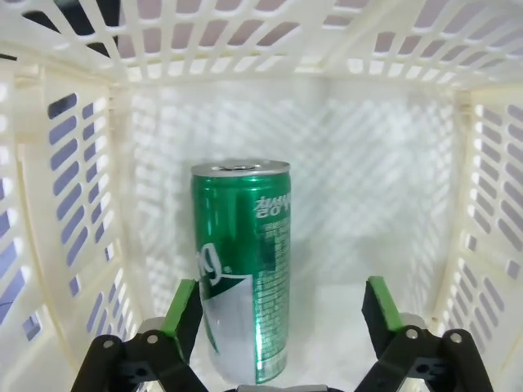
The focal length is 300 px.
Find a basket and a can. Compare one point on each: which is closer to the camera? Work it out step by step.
Basket: pixel (66, 205), depth: about 11.6 cm
Can: pixel (241, 270), depth: about 13.7 cm
Compare the depths: 11.6 < 13.7
Answer: basket
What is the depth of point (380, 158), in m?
0.175
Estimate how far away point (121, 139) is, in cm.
16.5
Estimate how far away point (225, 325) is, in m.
0.147
